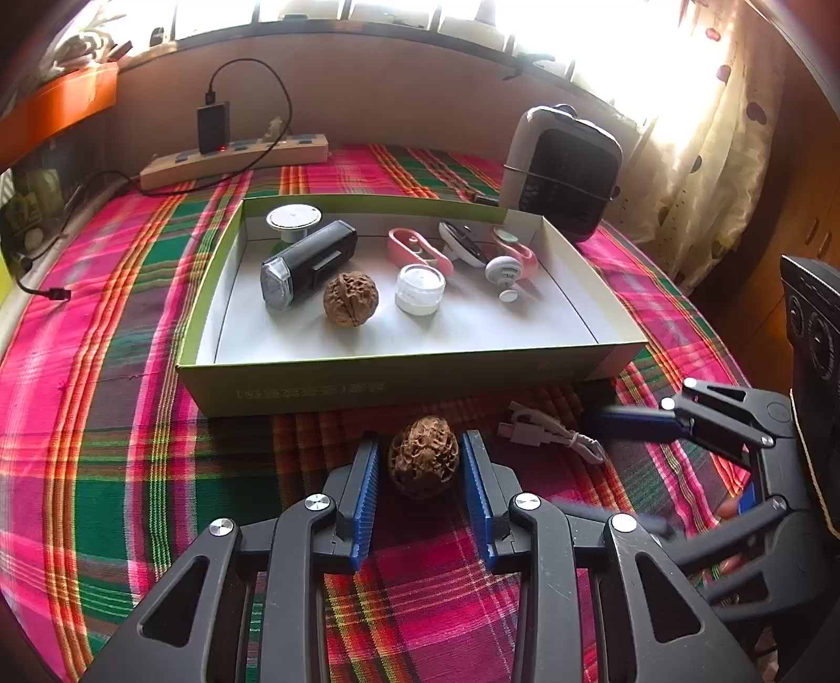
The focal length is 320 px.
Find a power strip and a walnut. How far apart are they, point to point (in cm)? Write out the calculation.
Power strip: pixel (190, 164), depth: about 26.4 cm
Walnut: pixel (424, 458), depth: about 10.2 cm
Difference across the image: about 38.2 cm
Depth difference = 26.4 - 10.2 = 16.2 cm
Straight-line distance = sqrt(difference across the image^2 + depth difference^2) = sqrt(38.2^2 + 16.2^2) = 41.5 cm
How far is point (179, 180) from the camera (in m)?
0.270
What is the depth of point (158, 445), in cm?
10.4
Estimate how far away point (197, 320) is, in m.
0.113
